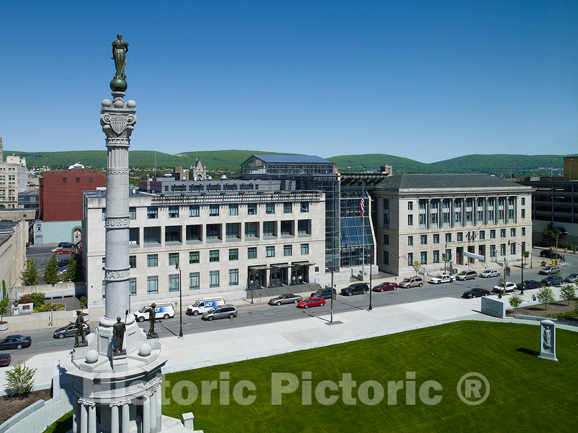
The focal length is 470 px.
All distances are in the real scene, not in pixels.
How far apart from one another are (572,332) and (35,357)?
50180mm

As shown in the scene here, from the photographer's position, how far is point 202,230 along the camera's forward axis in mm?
59511

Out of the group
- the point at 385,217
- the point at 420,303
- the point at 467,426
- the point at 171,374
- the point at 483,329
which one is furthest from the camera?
the point at 385,217

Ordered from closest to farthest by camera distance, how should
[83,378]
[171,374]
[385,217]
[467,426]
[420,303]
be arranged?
[83,378] → [467,426] → [171,374] → [420,303] → [385,217]

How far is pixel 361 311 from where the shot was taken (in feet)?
180

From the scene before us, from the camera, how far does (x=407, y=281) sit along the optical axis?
225 ft

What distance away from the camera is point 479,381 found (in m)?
34.6

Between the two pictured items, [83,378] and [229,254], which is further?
[229,254]

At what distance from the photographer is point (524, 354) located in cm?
4003

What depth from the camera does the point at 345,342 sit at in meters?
42.6

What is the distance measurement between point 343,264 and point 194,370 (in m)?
41.2

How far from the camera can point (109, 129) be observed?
23930 millimetres

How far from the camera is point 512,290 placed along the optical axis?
2551 inches

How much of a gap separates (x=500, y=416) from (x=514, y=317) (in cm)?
2527

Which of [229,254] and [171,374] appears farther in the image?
[229,254]

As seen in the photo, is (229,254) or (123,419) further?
(229,254)

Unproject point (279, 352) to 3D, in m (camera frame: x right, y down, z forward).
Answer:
(-0.79, 11.72, 40.09)

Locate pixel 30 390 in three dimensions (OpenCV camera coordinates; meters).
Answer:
(-17.96, 12.12, 32.24)

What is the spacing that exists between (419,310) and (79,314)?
41.5 m

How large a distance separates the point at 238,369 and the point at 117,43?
2464cm

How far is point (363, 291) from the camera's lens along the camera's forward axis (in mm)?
64454

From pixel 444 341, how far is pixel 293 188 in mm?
36437

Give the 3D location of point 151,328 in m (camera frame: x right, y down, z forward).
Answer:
(-7.29, 5.95, 24.57)
